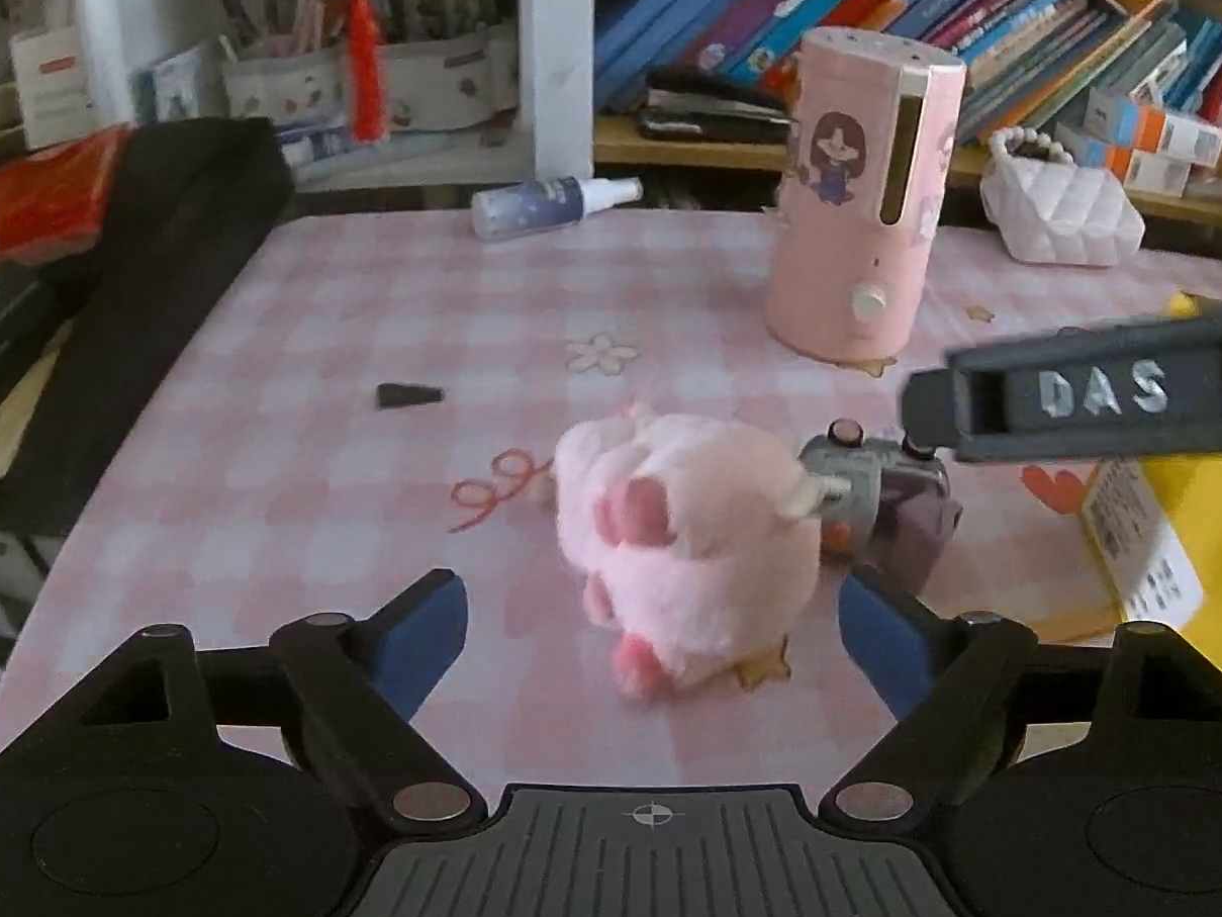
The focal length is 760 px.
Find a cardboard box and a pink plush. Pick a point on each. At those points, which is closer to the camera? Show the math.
Cardboard box: at (49, 68), depth ≈ 48.3 cm
Pink plush: at (689, 524), depth ≈ 20.1 cm
Comparison: 20.1 < 48.3
Answer: pink plush
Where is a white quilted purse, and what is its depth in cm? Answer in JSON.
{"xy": [1054, 209], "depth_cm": 48.7}
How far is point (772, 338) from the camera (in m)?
0.412
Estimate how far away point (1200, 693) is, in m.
0.068
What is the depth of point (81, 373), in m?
0.316
